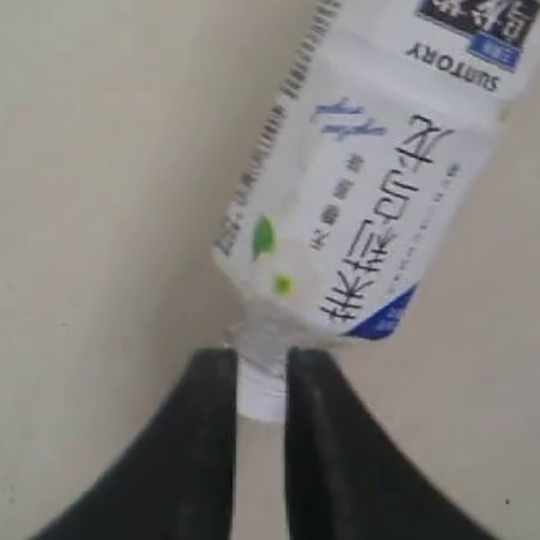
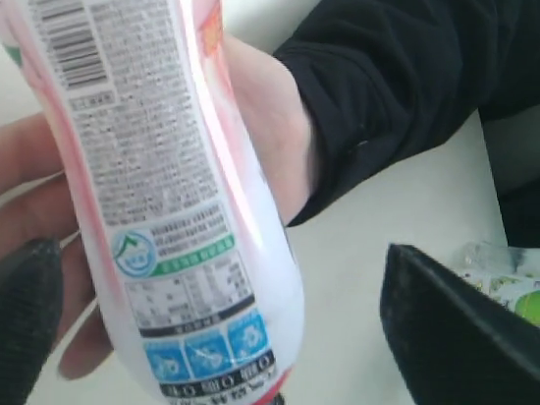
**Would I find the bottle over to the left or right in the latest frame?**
left

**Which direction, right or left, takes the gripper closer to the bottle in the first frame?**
right

